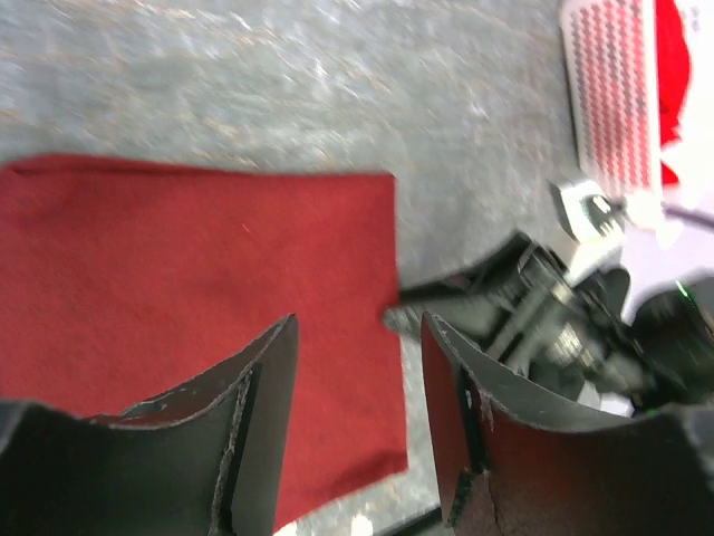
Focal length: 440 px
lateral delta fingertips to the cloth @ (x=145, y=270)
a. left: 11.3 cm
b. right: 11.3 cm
a.
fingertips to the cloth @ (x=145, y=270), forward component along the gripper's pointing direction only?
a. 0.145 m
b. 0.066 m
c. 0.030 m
b.
